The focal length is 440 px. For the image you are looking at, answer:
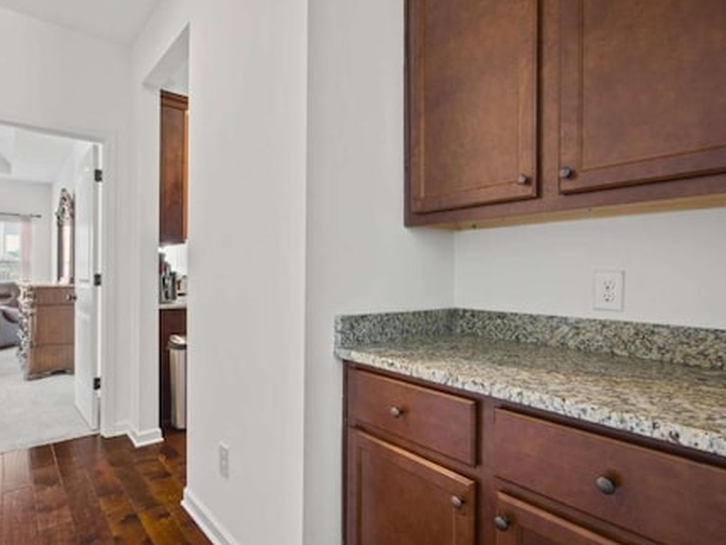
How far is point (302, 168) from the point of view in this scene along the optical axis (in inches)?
50.6

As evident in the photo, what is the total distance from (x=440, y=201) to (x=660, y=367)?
2.40ft

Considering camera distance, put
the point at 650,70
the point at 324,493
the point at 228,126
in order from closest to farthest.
the point at 650,70 → the point at 324,493 → the point at 228,126

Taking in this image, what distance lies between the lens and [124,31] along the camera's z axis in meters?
2.67

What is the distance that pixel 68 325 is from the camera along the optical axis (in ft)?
14.2

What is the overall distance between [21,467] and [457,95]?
2.89m

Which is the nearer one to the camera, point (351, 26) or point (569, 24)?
point (569, 24)

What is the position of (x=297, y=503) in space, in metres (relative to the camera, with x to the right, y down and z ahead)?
(-0.21, 0.70, 1.32)

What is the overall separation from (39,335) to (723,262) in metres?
5.17

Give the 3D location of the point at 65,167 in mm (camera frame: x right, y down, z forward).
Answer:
(-4105, -1448, 5583)

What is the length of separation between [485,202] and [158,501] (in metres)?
2.00

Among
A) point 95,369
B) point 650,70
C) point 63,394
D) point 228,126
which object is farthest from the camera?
point 63,394

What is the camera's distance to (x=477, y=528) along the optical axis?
105cm

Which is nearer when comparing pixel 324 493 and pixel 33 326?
pixel 324 493

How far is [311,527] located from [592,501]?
0.81 metres

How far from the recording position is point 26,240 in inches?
267

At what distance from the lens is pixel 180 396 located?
295cm

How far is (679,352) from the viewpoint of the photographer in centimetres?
125

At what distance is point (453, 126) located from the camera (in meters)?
1.40

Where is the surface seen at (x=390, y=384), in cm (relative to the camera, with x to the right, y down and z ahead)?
(7, 31, 124)

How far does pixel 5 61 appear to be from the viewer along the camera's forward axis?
2.38 metres

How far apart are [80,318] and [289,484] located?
8.75 feet

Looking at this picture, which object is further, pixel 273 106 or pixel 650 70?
pixel 273 106
